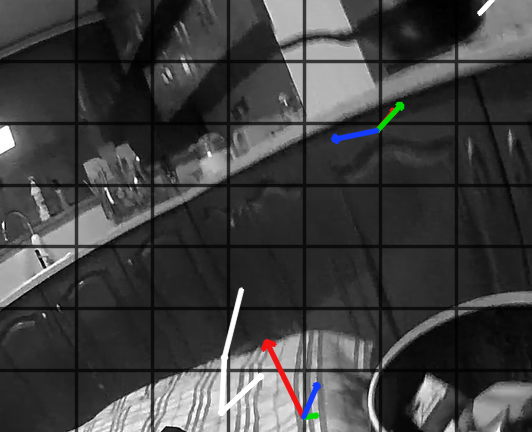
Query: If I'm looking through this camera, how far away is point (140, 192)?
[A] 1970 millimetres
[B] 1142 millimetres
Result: A
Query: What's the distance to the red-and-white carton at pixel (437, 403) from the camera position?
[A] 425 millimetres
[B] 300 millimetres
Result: B
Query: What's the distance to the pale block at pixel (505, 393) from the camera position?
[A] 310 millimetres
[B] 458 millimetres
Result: A
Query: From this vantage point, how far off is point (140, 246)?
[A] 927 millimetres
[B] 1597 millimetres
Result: B
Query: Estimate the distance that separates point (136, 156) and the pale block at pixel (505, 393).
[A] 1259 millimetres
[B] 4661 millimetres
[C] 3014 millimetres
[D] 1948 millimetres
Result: D
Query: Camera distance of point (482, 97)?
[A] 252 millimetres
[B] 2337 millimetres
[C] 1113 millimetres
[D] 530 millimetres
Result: D
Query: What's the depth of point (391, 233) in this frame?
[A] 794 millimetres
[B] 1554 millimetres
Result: A
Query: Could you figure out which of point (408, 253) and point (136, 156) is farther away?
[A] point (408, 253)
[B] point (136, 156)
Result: B
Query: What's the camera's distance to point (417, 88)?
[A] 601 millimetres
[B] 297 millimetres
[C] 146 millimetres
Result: A
